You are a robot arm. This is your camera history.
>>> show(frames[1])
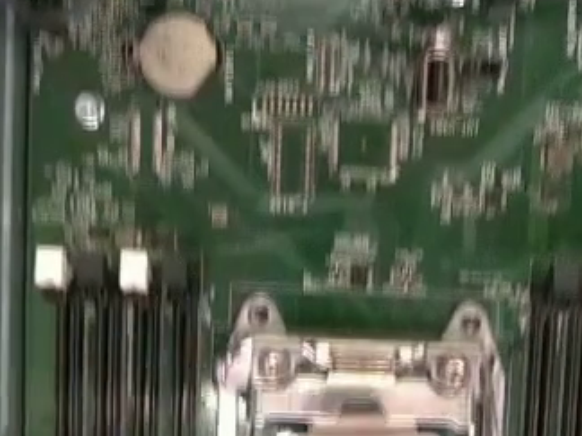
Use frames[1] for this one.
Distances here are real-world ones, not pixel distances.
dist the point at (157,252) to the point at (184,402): 4.1 cm
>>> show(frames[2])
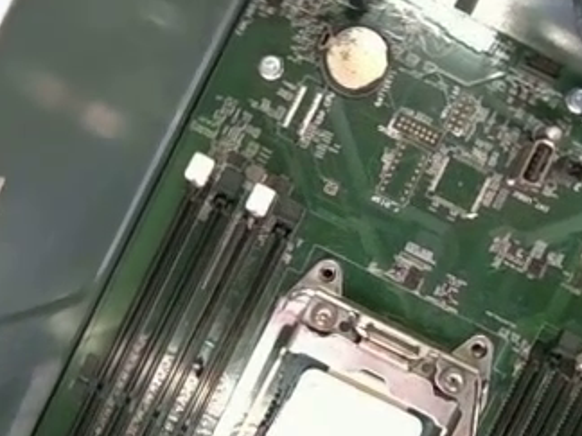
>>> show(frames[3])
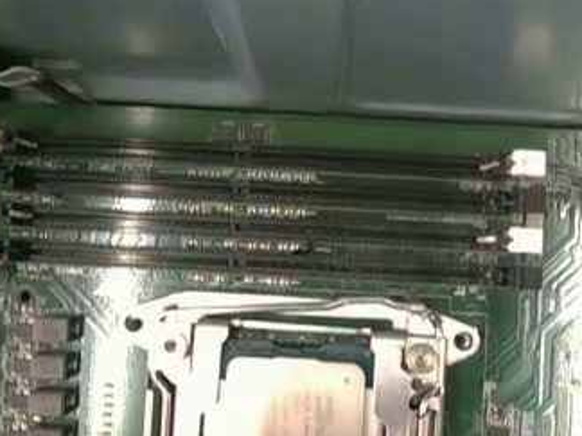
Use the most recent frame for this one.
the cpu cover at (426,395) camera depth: 19.4 cm
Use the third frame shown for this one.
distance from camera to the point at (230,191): 20.5 cm
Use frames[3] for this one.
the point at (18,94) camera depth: 20.7 cm
